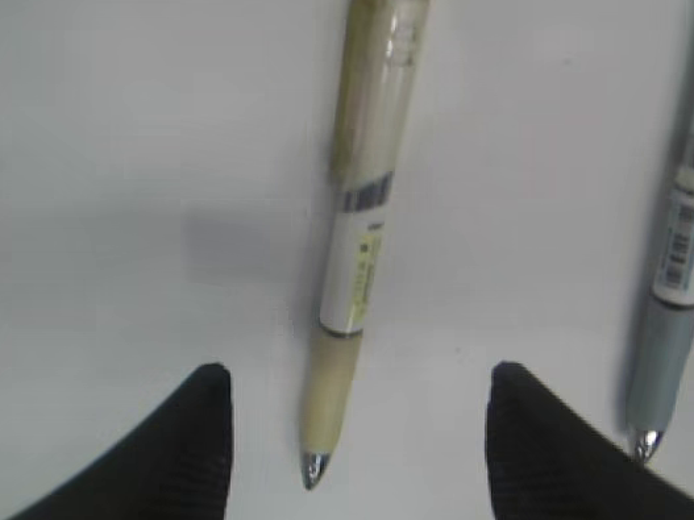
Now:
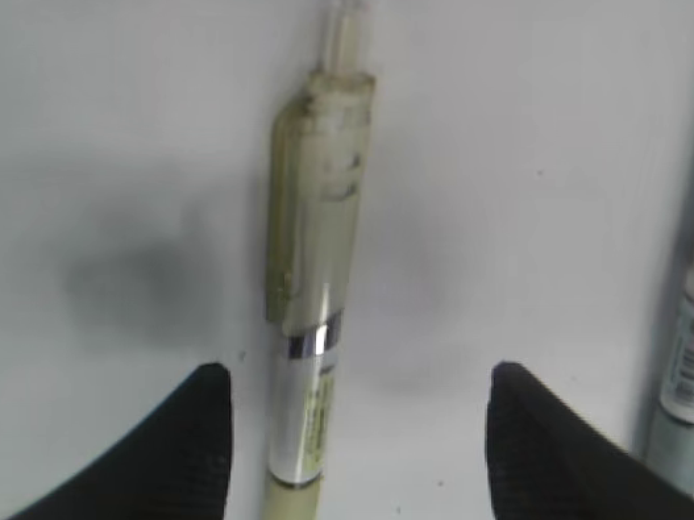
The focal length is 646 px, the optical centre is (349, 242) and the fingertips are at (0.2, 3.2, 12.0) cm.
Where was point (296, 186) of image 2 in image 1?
[365, 52]
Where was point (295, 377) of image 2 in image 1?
[348, 230]
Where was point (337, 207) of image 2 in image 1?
[397, 72]
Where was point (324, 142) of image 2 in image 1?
[391, 14]
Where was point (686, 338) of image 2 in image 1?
[675, 226]
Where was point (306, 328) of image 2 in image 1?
[361, 185]
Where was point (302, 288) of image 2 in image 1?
[361, 147]
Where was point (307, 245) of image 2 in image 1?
[370, 106]
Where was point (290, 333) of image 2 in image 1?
[347, 190]
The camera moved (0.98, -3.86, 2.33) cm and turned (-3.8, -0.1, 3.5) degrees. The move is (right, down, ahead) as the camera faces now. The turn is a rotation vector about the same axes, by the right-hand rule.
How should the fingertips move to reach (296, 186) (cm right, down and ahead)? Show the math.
Same point in image 1: (365, 52)
Lens distortion: small
Without the rotation = (365, 52) rotated by (3.8, 0.1, -3.5) degrees = (353, 4)
Disparity in y = 4 - 186 = -182 px
Pixels from centre = 4 - 242 = -238 px
Depth = (focal length × move down - pixels from centre × move ahead) / disparity = (646 × (-3.86) - (-238) × 2.33) / (-182) = (-2493.56 - (-554.54)) / (-182) = -1939.02 / (-182) = 10.7 cm
Right of the camera = (x - centre x) × depth / focal length = (296 - 349) × 10.7 / 646 = -0.9 cm
Down from the camera = (y - centre y) × depth / focal length = (186 - 242) × 10.7 / 646 = -0.9 cm
From the fingertips = (right, down, depth) - fingertips = (-0.9, -0.9, 10.7) - (0.2, 3.2, 12.0) = (-1.1, -4.1, -1.3) cm
Between the fingers? no
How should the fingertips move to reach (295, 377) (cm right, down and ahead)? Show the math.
Same point in image 1: (348, 230)
Lens distortion: small
Without the rotation = (348, 230) rotated by (3.8, 0.1, -3.5) degrees = (347, 187)
Disparity in y = 187 - 377 = -190 px
Pixels from centre = 187 - 242 = -55 px
Depth = (focal length × move down - pixels from centre × move ahead) / disparity = (646 × (-3.86) - (-55) × 2.33) / (-190) = (-2493.56 - (-128.15)) / (-190) = -2365.41 / (-190) = 12.4 cm
Right of the camera = (x - centre x) × depth / focal length = (295 - 349) × 12.4 / 646 = -1.0 cm
Down from the camera = (y - centre y) × depth / focal length = (377 - 242) × 12.4 / 646 = 2.6 cm
From the fingertips = (right, down, depth) - fingertips = (-1.0, 2.6, 12.4) - (0.2, 3.2, 12.0) = (-1.2, -0.6, 0.4) cm
Between the fingers? maybe
